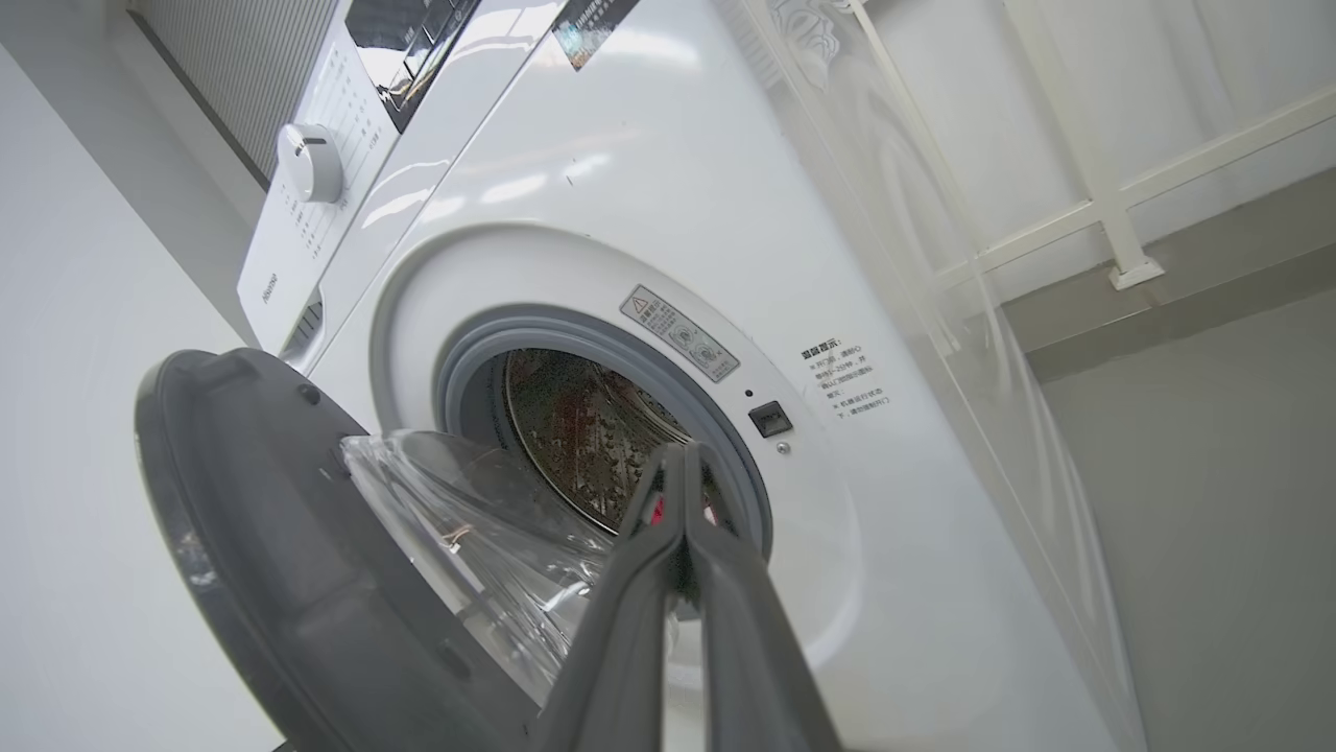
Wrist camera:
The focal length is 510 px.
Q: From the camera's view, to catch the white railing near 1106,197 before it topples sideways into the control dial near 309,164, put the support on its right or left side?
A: left
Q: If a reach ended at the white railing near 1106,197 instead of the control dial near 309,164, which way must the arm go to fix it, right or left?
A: left
